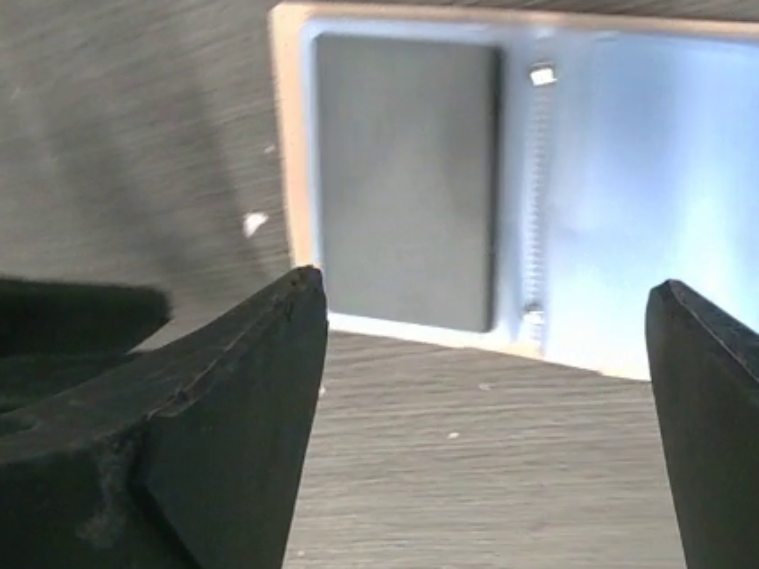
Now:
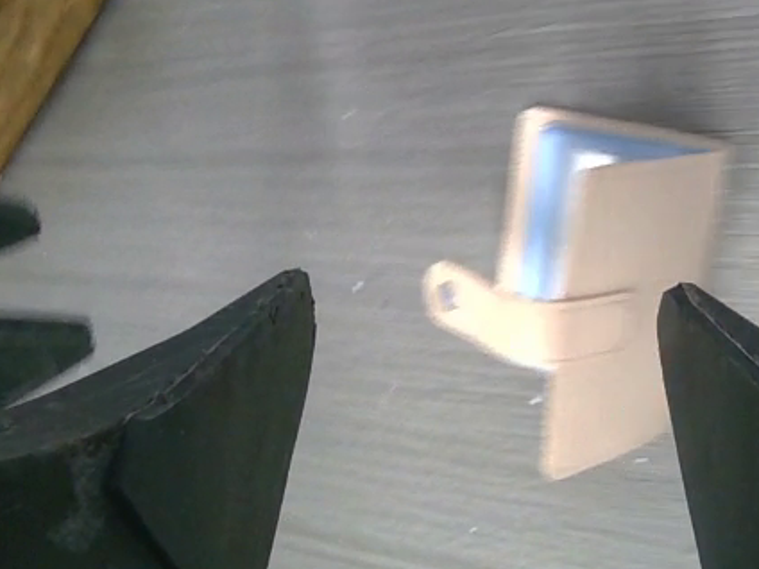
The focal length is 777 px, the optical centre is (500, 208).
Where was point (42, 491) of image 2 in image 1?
on the gripper
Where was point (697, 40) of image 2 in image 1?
out of view
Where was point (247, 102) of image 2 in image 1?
out of view
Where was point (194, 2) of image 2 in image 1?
out of view
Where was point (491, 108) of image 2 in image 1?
[168, 45]
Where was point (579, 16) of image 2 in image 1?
out of view
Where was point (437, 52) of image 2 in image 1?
out of view
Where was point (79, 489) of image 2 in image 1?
on the gripper
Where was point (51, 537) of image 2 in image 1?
on the gripper
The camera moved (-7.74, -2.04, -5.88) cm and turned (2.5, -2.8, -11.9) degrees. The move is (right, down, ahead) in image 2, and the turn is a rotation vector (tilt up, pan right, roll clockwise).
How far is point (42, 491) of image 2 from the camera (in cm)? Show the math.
Match in image 1: it moves with the camera, so can't triangulate
Estimated depth ≈ 6.1 cm
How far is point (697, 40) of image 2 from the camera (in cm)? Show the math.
Match in image 1: out of view, so can't triangulate
Estimated depth ≈ 27.5 cm
